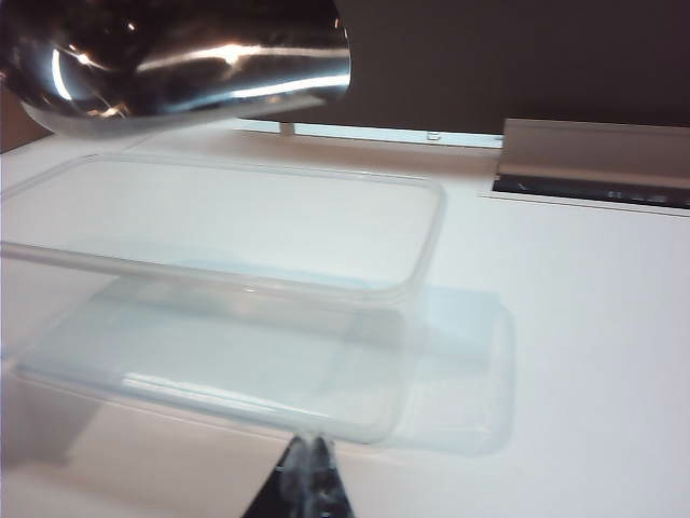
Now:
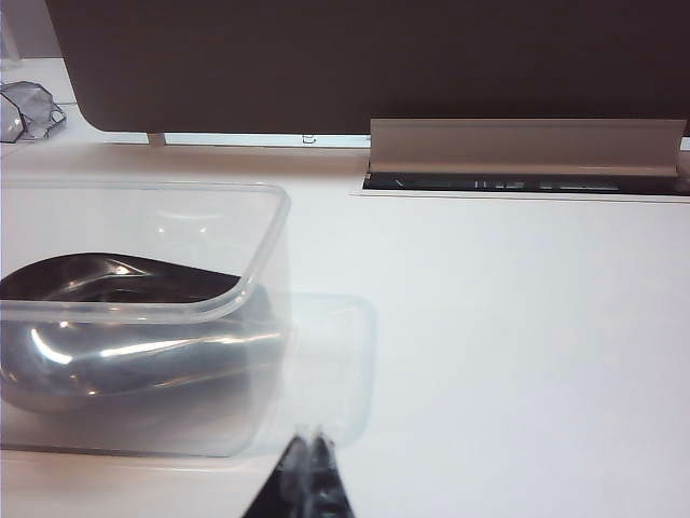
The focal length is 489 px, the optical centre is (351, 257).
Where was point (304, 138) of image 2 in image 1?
[429, 135]
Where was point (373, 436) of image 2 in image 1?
[517, 448]
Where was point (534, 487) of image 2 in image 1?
out of view
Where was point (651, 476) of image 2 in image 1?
out of view
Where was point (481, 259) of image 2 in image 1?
[629, 276]
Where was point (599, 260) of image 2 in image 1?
out of view
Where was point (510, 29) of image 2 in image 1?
[675, 31]
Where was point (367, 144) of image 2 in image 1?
[496, 144]
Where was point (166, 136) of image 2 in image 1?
[296, 126]
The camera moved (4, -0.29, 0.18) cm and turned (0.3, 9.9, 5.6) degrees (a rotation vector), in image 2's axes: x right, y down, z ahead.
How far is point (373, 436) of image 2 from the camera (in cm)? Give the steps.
Match in image 1: (517, 448)
Lens distortion: small
Corrected for the turn = (517, 448) rotated by (-0.3, -9.9, -5.6) degrees = (444, 430)
Shift in x = 444 - 373 = 71 px
Pixels from centre = 444 - 351 = 93 px
Depth = (focal length × move right - pixels from centre × move ahead) / shift = (489 × 4 - 93 × 0.18) / 71 = (1956 - 16.74) / 71 = 1939.26 / 71 = 27.3 cm
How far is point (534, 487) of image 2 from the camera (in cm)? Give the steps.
Match in image 1: out of view, so can't triangulate
Depth ≈ 24.5 cm
